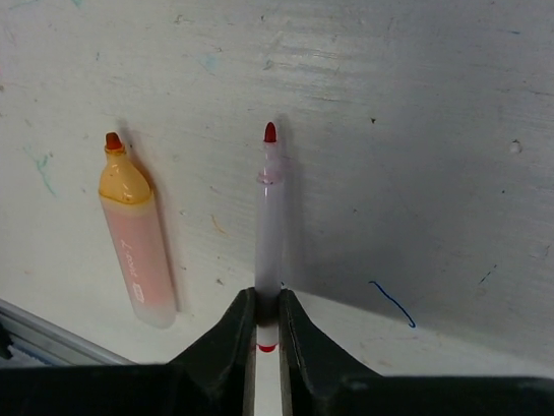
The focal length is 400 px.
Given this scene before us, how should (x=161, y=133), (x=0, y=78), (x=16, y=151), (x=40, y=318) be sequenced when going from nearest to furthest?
(x=161, y=133)
(x=0, y=78)
(x=16, y=151)
(x=40, y=318)

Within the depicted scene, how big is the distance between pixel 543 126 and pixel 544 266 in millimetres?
40

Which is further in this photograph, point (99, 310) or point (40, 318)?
point (40, 318)

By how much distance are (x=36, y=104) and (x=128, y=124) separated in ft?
0.160

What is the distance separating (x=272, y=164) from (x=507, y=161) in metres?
0.063

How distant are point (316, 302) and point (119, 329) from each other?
147 mm

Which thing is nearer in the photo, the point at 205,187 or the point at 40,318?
the point at 205,187

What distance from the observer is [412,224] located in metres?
0.119

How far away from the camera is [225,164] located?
13.7cm

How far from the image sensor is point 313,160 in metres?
0.122

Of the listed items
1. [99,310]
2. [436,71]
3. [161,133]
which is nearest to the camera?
[436,71]

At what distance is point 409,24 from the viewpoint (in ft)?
0.304

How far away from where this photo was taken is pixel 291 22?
10.4 centimetres

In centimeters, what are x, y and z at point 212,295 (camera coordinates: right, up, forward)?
(-2.9, -4.0, 18.1)

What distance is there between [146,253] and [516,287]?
0.437 ft

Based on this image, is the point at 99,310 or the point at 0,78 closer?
the point at 0,78

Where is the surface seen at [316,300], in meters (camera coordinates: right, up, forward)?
(0.015, -0.036, 0.153)

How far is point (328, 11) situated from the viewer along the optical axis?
9.8 cm

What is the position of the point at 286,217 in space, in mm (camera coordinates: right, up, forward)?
(3, -3, 138)

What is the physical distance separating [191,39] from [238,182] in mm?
47

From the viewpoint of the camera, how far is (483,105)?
0.095 metres

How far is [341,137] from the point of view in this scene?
0.114 metres

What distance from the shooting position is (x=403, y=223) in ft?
0.393
